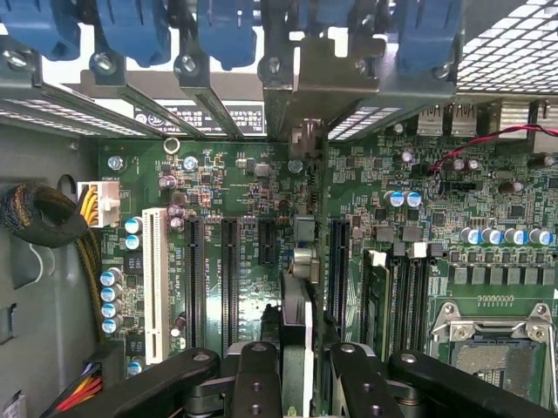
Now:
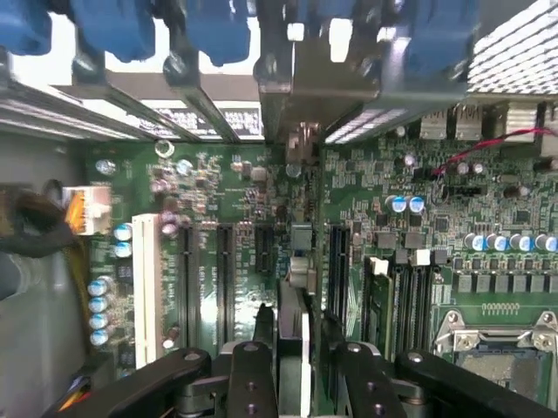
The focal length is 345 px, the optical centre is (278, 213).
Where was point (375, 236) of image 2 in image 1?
[374, 230]
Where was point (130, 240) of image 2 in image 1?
[139, 233]
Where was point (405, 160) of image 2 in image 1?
[403, 157]
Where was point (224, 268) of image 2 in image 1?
[229, 260]
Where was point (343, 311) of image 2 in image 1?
[342, 301]
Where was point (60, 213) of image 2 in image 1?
[74, 206]
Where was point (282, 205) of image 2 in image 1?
[284, 200]
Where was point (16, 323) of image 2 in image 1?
[33, 310]
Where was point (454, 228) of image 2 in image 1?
[451, 222]
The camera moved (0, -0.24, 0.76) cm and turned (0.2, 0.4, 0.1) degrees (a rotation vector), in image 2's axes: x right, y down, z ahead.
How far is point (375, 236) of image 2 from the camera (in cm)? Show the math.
In image 1: (374, 230)
Lens distortion: small
Without the rotation = (374, 230) rotated by (-0.2, -0.4, -0.1) degrees = (371, 231)
Shift in y = 231 - 236 = -5 px, too small to triangulate
Depth ≈ 18.9 cm
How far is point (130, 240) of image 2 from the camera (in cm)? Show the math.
In image 1: (139, 233)
Lens distortion: small
Without the rotation = (139, 233) rotated by (-0.2, -0.4, -0.1) degrees = (136, 235)
Shift in x = 136 - 130 = 6 px, too small to triangulate
Depth ≈ 18.1 cm
